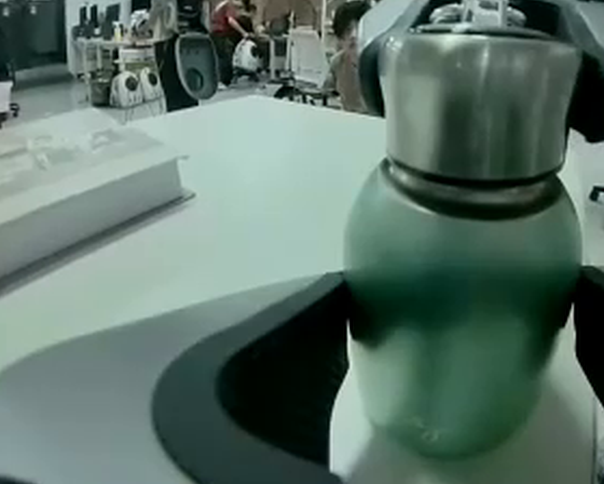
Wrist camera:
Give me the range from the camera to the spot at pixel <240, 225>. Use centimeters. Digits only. 27
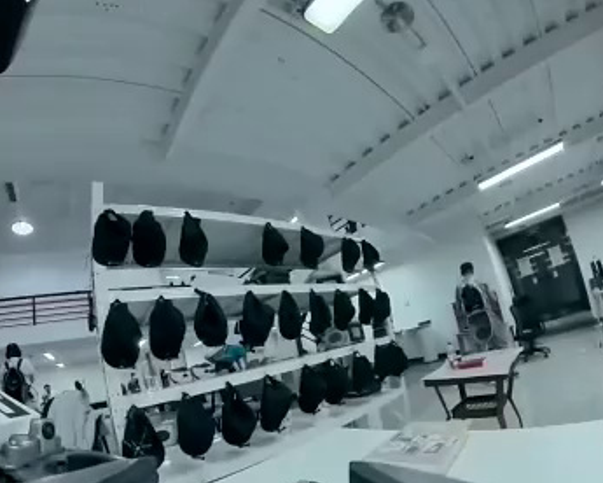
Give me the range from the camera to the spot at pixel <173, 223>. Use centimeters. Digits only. 124
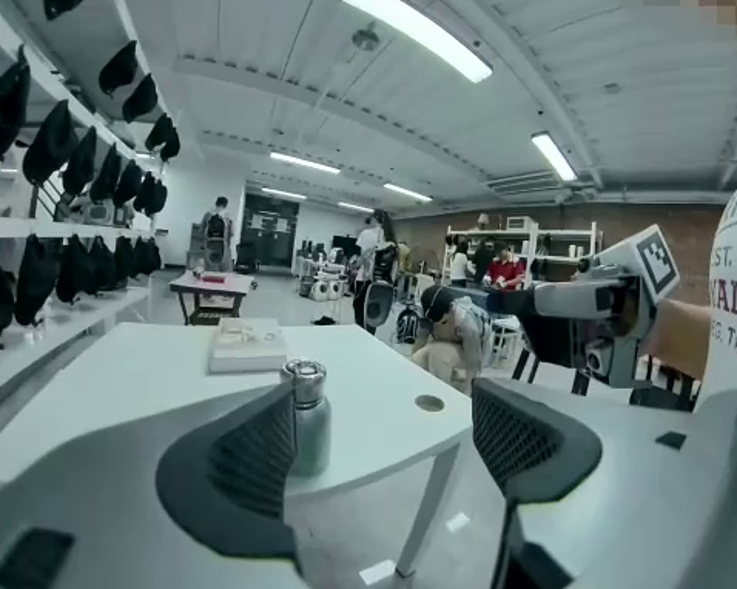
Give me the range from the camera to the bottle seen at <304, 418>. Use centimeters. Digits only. 24
